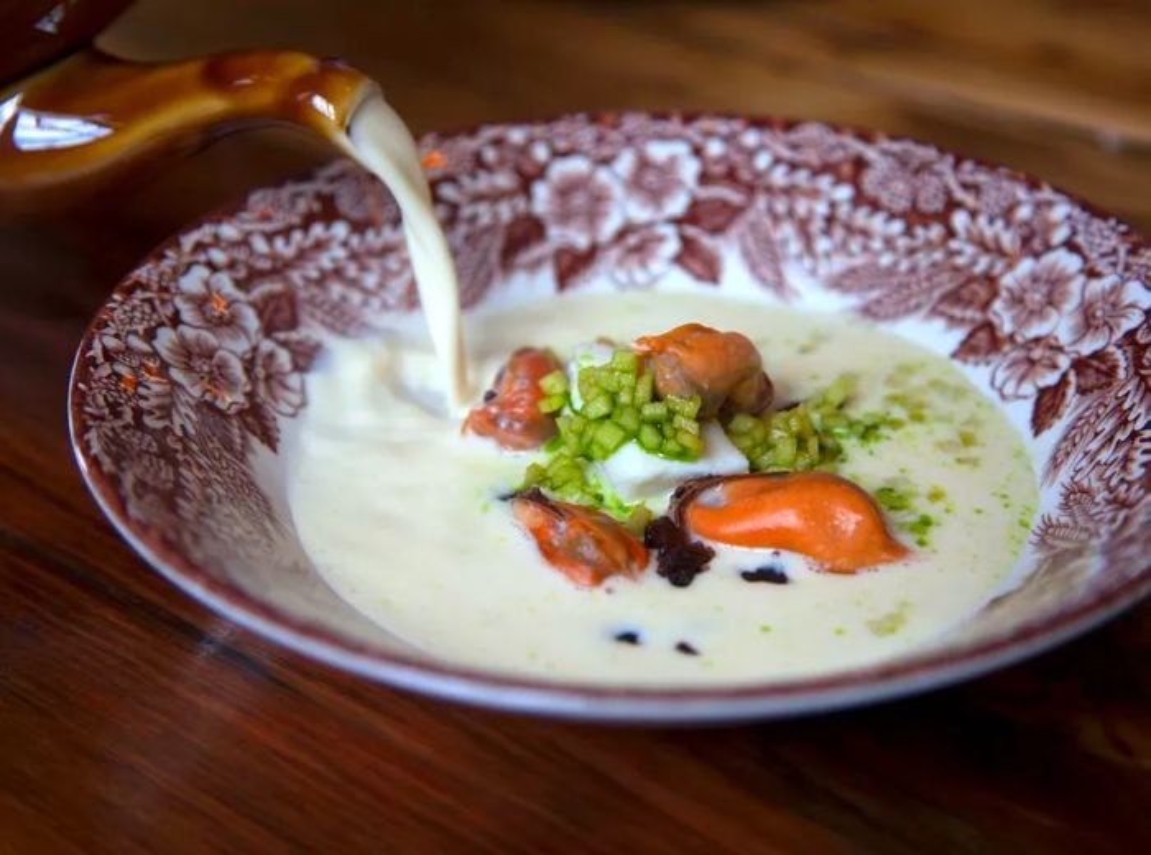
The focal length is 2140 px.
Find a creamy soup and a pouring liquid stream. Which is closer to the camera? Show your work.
Creamy soup: pixel (651, 628), depth ~ 40.9 cm
Pouring liquid stream: pixel (420, 232), depth ~ 48.4 cm
Compare the depths: 40.9 < 48.4
Closer: creamy soup
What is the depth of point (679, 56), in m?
0.666
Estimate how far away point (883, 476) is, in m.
0.455
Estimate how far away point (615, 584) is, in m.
0.421
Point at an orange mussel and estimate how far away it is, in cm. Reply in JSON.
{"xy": [791, 517], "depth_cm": 42.6}
